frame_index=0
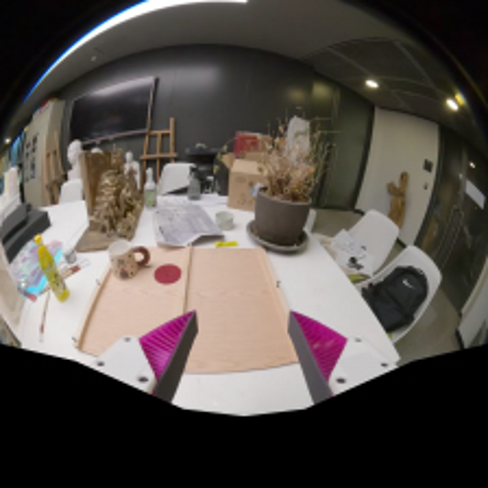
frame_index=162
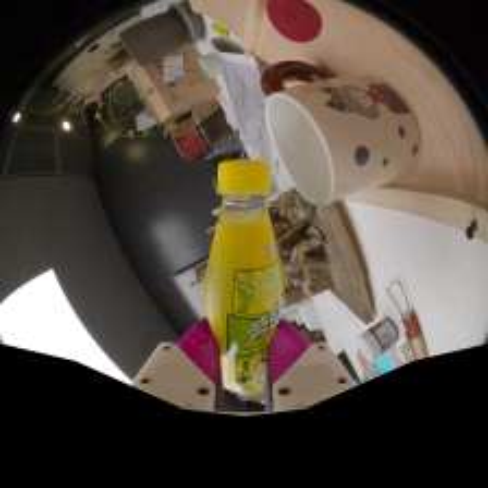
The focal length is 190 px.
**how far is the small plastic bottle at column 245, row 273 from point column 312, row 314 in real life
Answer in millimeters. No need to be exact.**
1781

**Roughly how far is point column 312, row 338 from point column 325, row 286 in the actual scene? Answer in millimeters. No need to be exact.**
2536

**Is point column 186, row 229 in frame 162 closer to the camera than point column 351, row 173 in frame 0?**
yep

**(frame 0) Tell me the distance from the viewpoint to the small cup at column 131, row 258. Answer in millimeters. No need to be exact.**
508

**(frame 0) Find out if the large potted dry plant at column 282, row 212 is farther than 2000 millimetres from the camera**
nope

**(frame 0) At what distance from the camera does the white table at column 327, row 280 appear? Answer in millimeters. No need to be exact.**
632

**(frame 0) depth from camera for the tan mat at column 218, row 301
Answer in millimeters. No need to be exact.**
502

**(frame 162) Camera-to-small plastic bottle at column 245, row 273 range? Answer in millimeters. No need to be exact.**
100

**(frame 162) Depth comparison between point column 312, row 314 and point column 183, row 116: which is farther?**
point column 183, row 116

